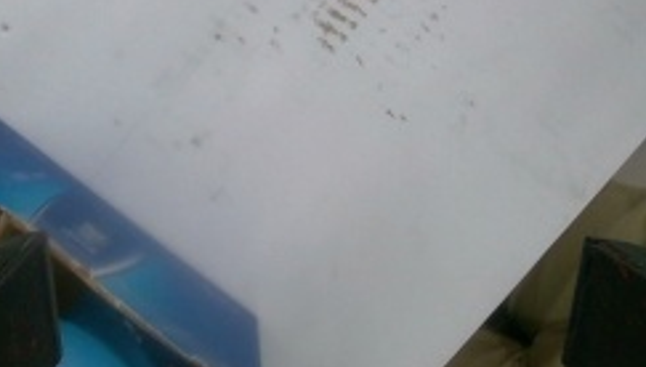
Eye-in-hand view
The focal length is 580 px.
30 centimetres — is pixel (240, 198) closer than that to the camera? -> No
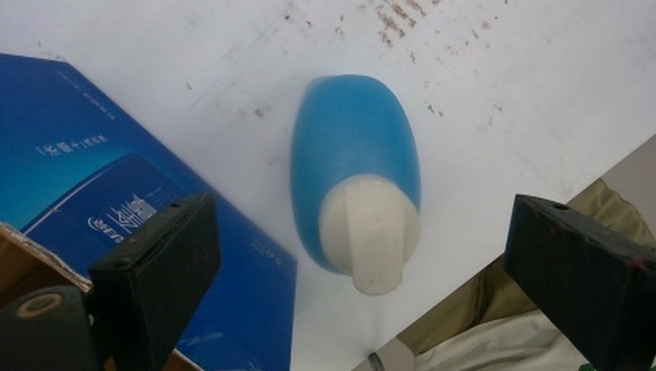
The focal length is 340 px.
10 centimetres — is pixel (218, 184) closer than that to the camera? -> No
